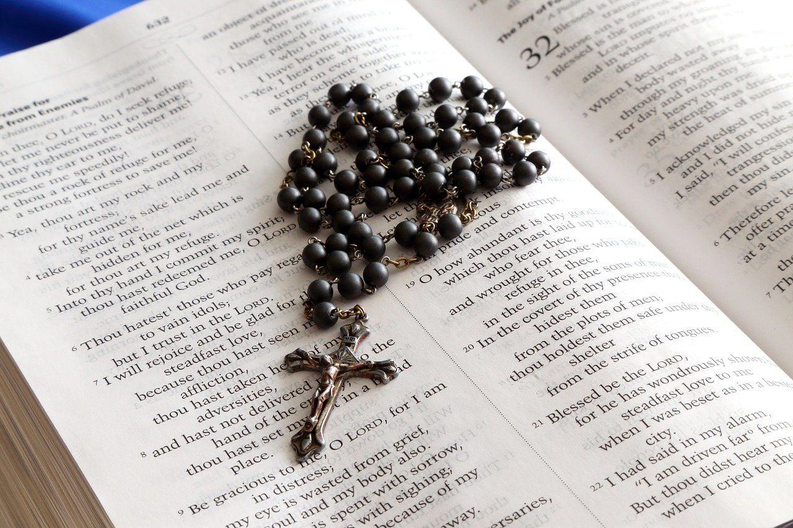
Query: For the log: distance between the black beaded necklace at x=382, y=189 and the metal crucifix at x=333, y=382, in centimetres? Round it. Answer in JSON.
Result: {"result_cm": 7}
Query: Can you tell whether the metal crucifix at x=333, y=382 is broader than 1 cm? Answer in JSON.
Result: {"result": true}
